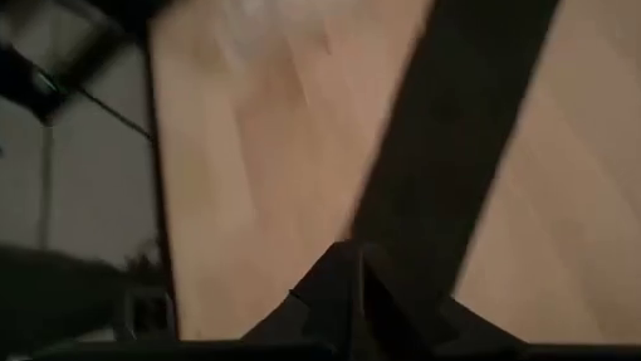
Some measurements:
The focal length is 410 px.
Tell me which of the point at 465,122 and pixel 317,57 is more distant from the lens. That would be pixel 317,57.
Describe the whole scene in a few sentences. A dim, blurry view shows a light wood-toned surface crossed by a wide dark band. Dark gripper parts show at the bottom edge, and a pale, hazy shape sits near the top. To the left, past the edge of the surface, is a grey area with dark, indistinct objects and what looks like a thin cable.
Which is the closer of the two, pixel 186,244 or pixel 143,331? Pixel 143,331 is in front.
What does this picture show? It shows a blurry, dimly lit close view of a light wood-toned surface with a broad dark stripe across it, seen past a dark gripper.
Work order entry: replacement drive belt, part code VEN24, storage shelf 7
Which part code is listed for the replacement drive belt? The part code listed is VEN24.
Say how far the point at 465,122 is from pixel 143,331. Best guess: 13.0 in.
